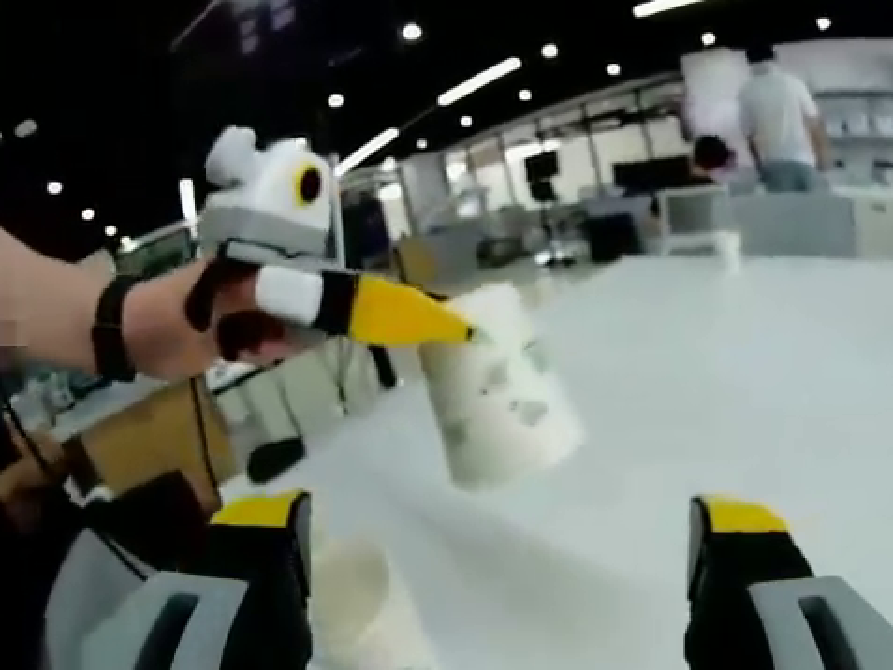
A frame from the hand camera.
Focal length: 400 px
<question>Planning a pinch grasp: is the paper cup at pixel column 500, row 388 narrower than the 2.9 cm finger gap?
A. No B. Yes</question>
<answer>A</answer>
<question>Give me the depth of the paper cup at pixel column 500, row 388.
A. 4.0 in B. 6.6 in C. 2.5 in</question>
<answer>B</answer>
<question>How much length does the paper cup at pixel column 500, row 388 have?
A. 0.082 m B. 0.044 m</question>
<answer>A</answer>
